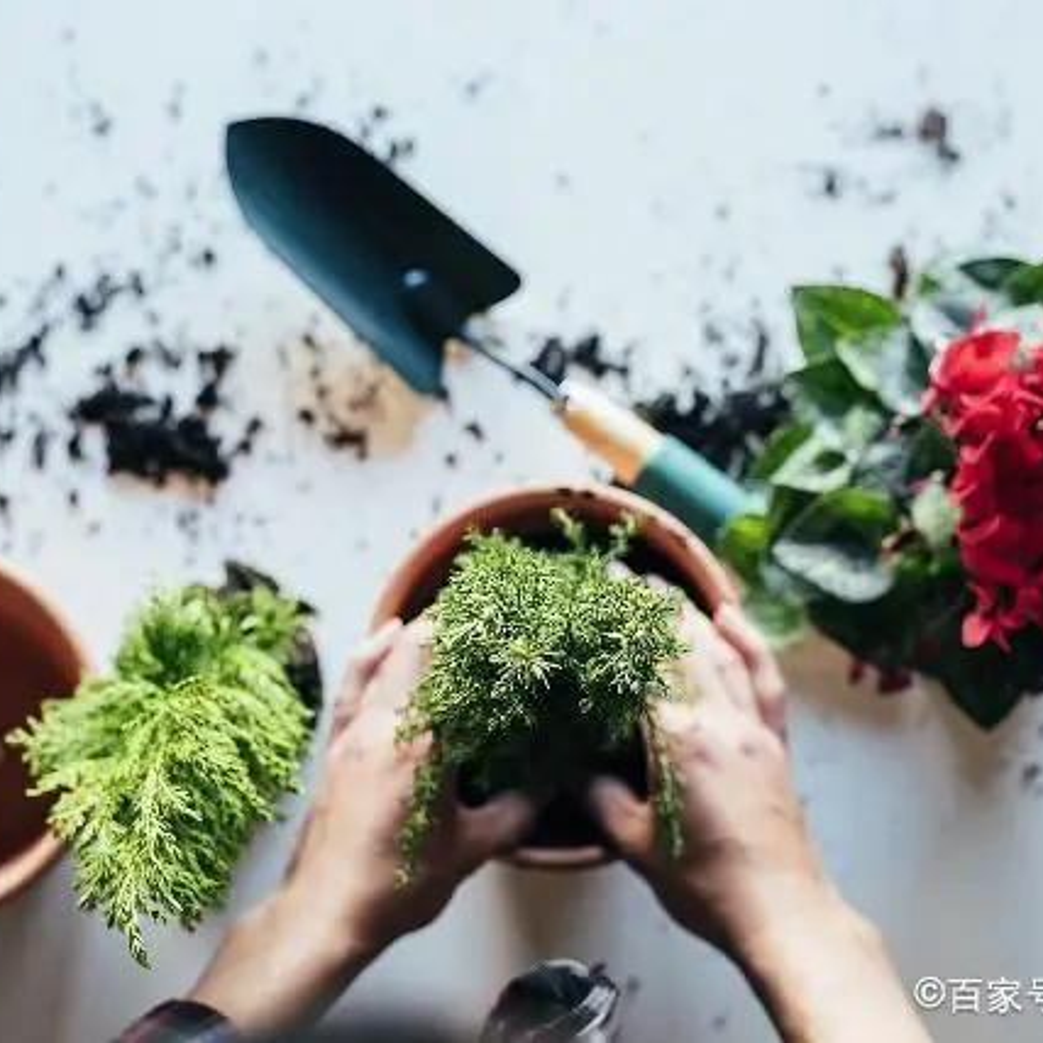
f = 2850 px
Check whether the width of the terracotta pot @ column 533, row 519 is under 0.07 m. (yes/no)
no
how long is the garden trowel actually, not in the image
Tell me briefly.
About 0.283 m, I think.
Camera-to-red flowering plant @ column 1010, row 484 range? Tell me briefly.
About 1.116 m from the camera.
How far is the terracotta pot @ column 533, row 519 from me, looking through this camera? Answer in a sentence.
I'd estimate 1.180 m.
